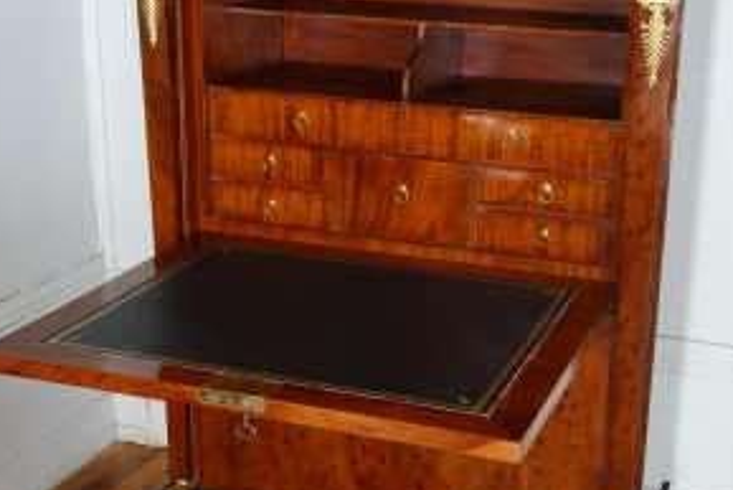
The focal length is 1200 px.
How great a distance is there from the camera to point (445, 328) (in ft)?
6.14

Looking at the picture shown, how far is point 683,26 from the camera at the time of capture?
6.47 ft

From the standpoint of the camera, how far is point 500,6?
2.40 metres

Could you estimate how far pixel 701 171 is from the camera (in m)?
2.49

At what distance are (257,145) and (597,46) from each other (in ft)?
2.30

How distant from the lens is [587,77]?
239 centimetres

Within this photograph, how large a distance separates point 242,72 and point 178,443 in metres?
0.78

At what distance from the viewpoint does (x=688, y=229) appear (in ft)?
8.03

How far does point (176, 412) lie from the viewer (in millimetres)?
2477

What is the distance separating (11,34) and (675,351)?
1.62 m

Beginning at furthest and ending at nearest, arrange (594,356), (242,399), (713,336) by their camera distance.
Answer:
(713,336) > (594,356) > (242,399)

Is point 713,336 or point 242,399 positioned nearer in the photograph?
point 242,399

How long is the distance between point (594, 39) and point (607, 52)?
37 mm

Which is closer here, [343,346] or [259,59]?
[343,346]

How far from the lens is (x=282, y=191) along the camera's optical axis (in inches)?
91.2

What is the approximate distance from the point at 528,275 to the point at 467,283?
0.41ft

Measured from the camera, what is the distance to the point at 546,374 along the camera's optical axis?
67.0 inches

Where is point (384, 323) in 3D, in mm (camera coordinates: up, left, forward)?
(-124, -29, 1892)

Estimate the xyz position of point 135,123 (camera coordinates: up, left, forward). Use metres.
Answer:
(0.30, 0.56, 2.97)

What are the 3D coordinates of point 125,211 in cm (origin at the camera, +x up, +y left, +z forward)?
(8, 61, 308)

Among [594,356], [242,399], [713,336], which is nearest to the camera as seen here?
[242,399]

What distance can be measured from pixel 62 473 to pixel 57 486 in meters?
0.04
